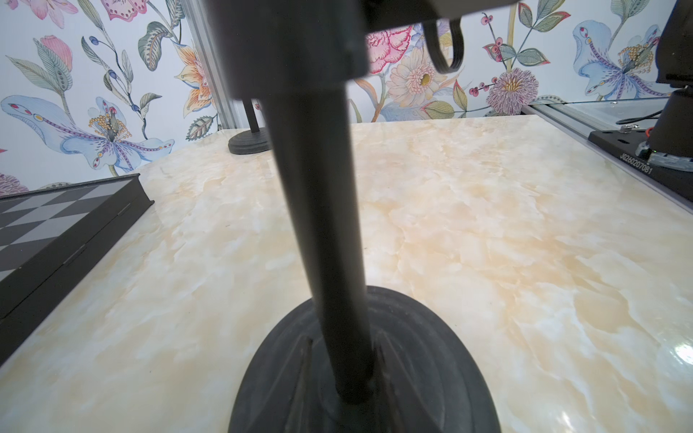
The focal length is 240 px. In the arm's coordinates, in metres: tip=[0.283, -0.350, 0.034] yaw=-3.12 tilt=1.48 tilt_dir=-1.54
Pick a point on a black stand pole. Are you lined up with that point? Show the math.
Black stand pole: pixel (251, 141)
Going straight down, the gripper lands at: (352, 401)
Offset right in the picture ≈ -0.172 m
Offset up in the picture ≈ 0.394 m
Picture right, in the arm's axes = (cos(yaw), sin(yaw)) = (cos(-3.12), sin(-3.12)) = (-1.000, -0.022)
Picture up, in the arm's axes = (-sin(yaw), cos(yaw)) = (0.022, -1.000)
Move = offset right × picture right + offset up × picture up = -0.172 × (-1.000, -0.022) + 0.394 × (0.022, -1.000) = (0.181, -0.390) m
Target = tip + move = (0.283, -0.350) + (0.181, -0.390) = (0.464, -0.740) m
Distance to move = √(0.181² + (-0.390)²) = 0.430 m
Lined up (within 0.02 m)? 0.430 ≥ 0.02, so no
